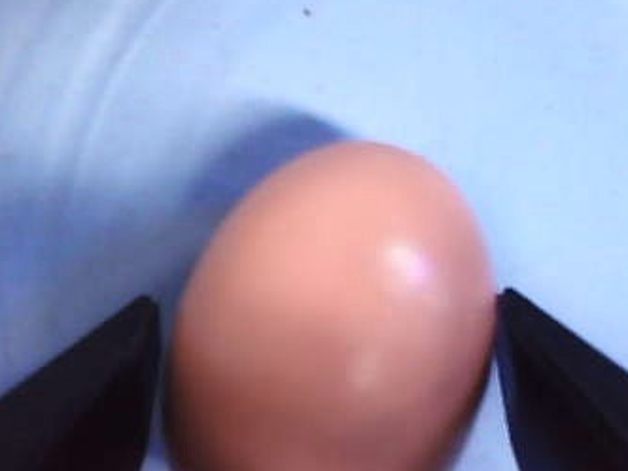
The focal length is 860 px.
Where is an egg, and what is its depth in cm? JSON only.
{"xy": [330, 347], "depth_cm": 10.5}
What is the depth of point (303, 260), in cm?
11.0
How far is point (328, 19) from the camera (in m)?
0.16
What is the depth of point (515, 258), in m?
0.15
